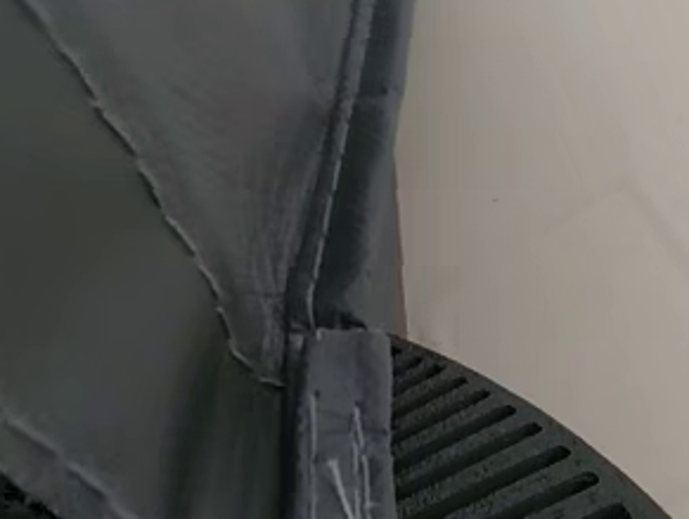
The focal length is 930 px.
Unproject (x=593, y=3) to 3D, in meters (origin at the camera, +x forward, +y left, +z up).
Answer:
(0.214, -0.057, 0.059)

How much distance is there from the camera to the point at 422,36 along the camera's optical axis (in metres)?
0.24

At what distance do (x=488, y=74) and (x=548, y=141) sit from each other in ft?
0.09

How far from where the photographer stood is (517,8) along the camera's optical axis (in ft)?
0.74

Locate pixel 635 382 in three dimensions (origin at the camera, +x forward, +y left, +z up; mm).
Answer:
(169, -54, -23)

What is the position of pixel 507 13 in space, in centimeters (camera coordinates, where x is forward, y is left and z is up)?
(22.5, -3.9, 5.9)

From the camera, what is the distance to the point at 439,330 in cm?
19.5

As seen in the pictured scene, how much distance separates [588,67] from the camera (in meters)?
0.21

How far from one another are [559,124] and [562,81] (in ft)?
0.04

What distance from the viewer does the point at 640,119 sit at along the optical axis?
193 millimetres

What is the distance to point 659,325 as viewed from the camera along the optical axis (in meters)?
0.17

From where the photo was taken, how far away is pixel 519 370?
7.16 inches

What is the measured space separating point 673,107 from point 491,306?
0.06m

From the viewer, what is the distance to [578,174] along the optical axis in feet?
0.64

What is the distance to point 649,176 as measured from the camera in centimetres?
18.6
